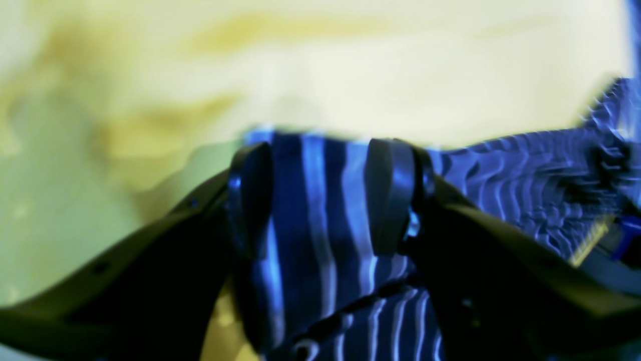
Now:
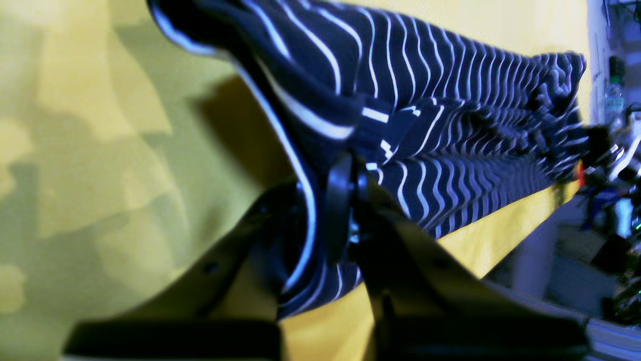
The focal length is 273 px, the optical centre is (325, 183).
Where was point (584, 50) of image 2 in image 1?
[626, 70]
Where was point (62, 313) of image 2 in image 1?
out of view
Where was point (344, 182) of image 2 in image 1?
moved
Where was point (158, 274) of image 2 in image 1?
out of view
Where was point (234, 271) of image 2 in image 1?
on the gripper
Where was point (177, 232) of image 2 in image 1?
out of view
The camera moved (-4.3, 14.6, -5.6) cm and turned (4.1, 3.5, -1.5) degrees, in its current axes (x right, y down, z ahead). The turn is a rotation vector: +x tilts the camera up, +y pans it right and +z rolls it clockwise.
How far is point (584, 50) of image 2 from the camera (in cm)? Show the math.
In image 1: (626, 70)
Lens distortion: too large to triangulate
Estimated depth ≈ 63.7 cm
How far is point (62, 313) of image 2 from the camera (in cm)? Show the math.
In image 1: out of view, so can't triangulate
Estimated depth ≈ 11.4 cm
